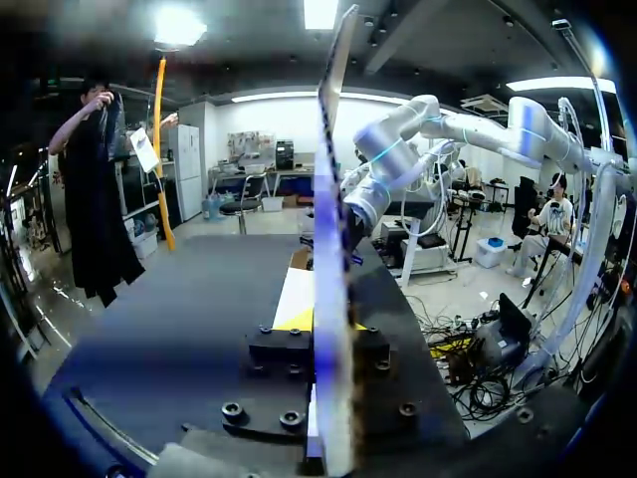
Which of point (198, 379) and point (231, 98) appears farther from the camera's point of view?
point (231, 98)

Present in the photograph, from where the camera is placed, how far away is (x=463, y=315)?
1.25 m

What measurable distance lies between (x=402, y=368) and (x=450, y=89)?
6072 millimetres

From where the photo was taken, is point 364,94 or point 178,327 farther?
point 364,94

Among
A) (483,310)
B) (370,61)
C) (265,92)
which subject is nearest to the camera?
(483,310)

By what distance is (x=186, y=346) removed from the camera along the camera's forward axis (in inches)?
10.08

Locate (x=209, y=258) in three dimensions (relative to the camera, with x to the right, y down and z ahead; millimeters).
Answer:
(-323, 71, 551)

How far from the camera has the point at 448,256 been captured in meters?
1.95

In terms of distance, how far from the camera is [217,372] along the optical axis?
222 mm

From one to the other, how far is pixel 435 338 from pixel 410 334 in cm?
109.2

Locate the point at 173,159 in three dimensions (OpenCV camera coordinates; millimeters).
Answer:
(-2709, -1374, 3025)

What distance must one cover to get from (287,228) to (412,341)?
2.92 meters

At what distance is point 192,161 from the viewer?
3548 mm

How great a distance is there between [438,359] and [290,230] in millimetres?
2544

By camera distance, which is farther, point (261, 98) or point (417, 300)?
point (261, 98)

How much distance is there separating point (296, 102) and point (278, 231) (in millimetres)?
3270

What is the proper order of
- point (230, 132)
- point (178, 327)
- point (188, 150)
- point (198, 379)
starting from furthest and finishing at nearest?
point (230, 132) → point (188, 150) → point (178, 327) → point (198, 379)

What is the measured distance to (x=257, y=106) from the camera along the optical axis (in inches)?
164.06

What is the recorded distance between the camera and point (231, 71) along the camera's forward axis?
338.7 centimetres

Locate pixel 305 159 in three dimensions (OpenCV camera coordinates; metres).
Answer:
(-0.345, -1.694, 4.584)

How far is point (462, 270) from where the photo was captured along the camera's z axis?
72.33 inches

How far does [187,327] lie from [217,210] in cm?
356.8

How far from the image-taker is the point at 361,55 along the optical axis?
10.102 feet
